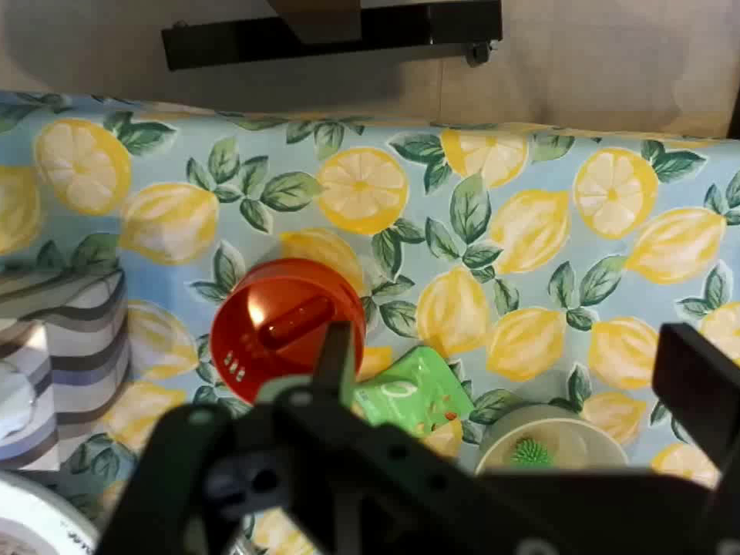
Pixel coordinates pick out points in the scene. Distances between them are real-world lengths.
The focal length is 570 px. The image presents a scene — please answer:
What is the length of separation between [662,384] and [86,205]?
1.563 ft

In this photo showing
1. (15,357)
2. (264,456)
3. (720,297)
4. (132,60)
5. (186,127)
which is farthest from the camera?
(132,60)

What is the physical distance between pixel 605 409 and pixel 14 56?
1.326m

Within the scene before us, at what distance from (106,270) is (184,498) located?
452 millimetres

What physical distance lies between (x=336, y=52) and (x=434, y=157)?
0.714m

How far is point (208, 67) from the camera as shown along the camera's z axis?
1.208 meters

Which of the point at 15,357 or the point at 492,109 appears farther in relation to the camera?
the point at 492,109

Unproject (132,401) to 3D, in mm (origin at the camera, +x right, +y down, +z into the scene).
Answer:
(-222, 116, 544)

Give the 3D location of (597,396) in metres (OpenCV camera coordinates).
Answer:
(0.223, 0.117, 0.541)

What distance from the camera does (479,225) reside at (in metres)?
0.497

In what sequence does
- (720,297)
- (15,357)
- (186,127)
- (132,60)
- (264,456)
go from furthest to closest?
(132,60) → (720,297) → (186,127) → (15,357) → (264,456)

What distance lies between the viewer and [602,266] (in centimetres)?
50.6

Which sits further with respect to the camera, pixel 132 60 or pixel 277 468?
pixel 132 60

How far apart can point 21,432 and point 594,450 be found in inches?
18.94

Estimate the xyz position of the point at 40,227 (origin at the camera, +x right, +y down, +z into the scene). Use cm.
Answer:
(-28.0, -4.3, 49.8)

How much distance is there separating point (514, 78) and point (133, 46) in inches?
31.94

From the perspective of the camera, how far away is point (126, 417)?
0.548 metres

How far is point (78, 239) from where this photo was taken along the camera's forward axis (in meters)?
0.502

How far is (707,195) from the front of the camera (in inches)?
19.29

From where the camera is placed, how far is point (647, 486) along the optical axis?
0.297ft

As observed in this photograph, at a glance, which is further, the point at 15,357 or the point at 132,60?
the point at 132,60

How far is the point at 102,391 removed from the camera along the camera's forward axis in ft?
1.556

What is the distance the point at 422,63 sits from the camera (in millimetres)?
1223
